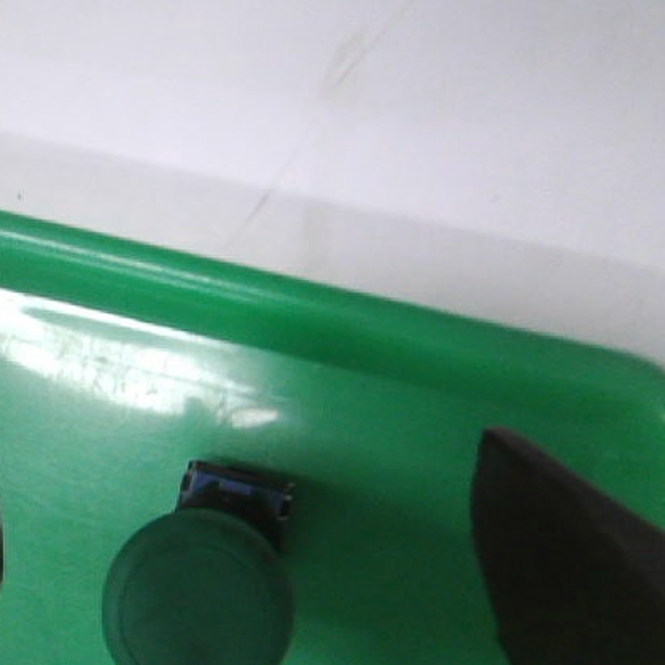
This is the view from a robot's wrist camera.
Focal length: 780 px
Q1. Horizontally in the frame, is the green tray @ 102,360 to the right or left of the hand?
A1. left

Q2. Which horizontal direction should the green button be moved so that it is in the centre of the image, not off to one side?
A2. right

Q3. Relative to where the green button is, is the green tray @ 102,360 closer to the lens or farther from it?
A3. farther

